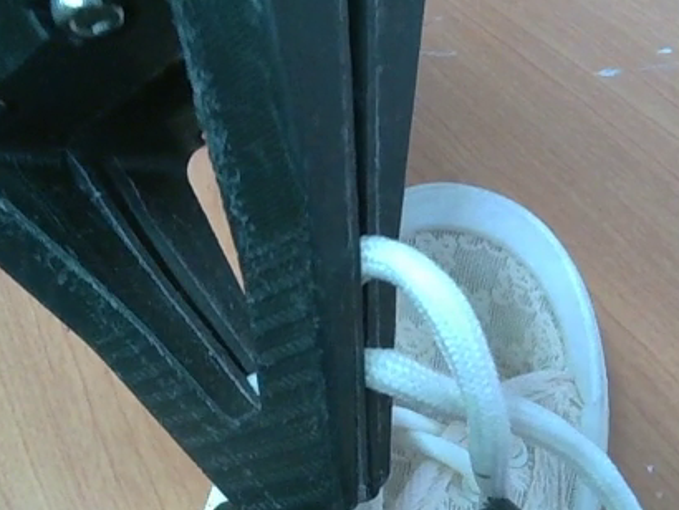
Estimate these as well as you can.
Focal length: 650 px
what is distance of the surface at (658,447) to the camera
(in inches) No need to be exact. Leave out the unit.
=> 8
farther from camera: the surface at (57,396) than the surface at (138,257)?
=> Yes.
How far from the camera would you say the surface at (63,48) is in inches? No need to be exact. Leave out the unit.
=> 3
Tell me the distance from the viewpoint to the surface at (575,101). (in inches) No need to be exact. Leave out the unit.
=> 12
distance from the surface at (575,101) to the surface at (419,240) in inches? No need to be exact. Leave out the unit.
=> 7
